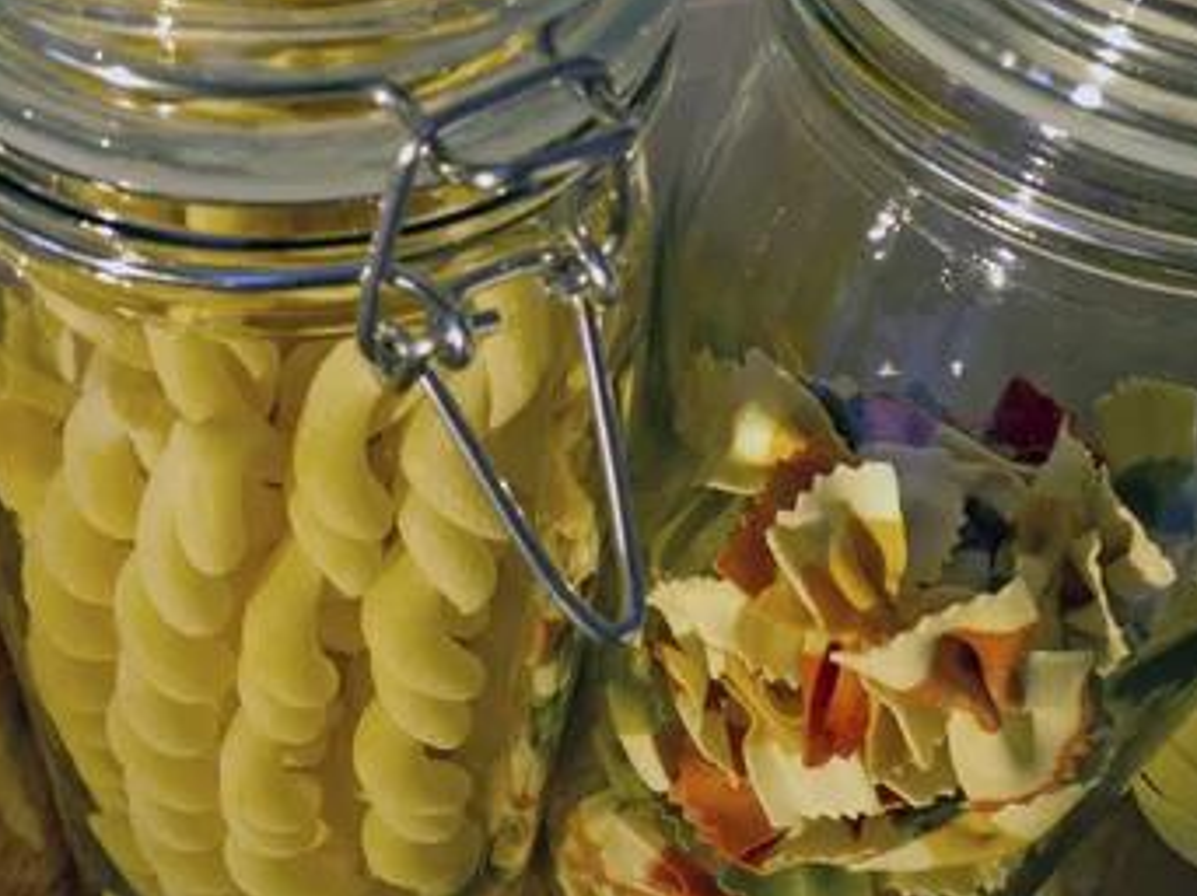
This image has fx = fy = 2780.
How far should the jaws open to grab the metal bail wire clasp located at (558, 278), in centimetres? 3.2
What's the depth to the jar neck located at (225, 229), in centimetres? 36.0
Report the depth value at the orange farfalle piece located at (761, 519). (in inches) 15.9
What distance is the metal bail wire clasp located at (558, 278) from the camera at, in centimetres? 36.4
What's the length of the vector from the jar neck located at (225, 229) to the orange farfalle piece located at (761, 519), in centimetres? 9.6
